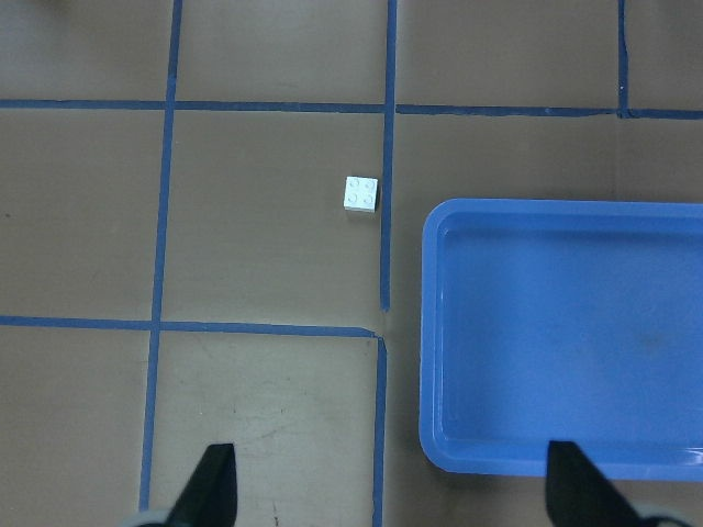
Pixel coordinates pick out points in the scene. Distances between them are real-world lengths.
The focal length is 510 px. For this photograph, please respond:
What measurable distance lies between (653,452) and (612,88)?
37.8 cm

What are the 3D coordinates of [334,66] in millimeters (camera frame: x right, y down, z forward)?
(-24, -216, 559)

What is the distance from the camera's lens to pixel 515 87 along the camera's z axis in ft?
1.795

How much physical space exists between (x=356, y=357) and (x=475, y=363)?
0.402ft

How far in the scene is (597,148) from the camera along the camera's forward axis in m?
0.537

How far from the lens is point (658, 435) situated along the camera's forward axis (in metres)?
0.508

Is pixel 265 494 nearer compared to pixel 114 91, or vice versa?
pixel 265 494

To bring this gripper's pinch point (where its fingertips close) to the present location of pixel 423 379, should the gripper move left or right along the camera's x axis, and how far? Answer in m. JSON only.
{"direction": "right", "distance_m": 0.054}

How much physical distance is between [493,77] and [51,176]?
1.637 feet

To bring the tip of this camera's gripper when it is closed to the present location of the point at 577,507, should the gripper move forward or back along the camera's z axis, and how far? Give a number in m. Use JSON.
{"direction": "back", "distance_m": 0.035}

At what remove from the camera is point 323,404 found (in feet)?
1.734

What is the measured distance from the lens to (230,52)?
22.27 inches

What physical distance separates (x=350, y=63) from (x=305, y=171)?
131mm

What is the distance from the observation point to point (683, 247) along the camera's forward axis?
522 mm

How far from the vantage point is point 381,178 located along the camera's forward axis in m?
0.546

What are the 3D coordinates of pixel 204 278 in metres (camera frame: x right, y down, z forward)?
(-0.163, 0.017, 0.546)

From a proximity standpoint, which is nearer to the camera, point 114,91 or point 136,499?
point 136,499

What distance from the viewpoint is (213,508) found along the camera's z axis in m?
0.123

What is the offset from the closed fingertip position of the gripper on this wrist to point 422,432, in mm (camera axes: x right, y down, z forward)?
(52, 105, 330)

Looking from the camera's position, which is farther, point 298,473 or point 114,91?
point 114,91

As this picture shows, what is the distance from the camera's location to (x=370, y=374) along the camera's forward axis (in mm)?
529

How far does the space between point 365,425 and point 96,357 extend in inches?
11.67

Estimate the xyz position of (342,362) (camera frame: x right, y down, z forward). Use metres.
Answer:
(-0.015, 0.105, 0.531)

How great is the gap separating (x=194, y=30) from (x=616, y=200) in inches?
19.52

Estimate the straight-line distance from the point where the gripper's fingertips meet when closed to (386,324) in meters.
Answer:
0.372
